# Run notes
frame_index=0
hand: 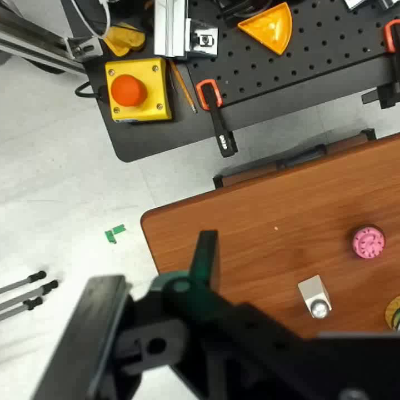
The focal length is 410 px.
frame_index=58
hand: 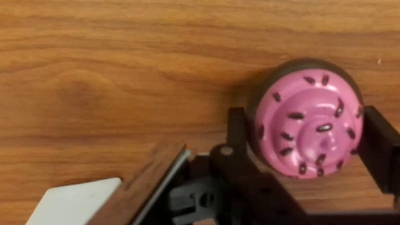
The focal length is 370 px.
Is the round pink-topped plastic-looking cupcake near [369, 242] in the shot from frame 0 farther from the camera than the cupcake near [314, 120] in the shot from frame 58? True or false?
true
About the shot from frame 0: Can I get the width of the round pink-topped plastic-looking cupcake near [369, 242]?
4.8 centimetres
